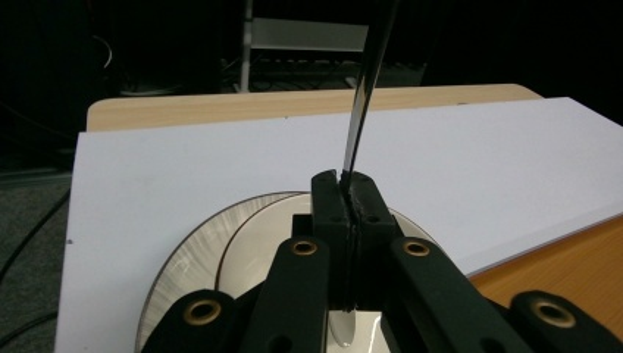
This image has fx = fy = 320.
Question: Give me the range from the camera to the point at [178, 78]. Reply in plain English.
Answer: The point at [178, 78] is at a depth of 136.5 centimeters.

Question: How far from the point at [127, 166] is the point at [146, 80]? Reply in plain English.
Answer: In the real scene, the point at [146, 80] and the point at [127, 166] are separated by 128.2 centimeters, point to point.

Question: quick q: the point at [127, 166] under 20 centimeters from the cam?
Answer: Nope

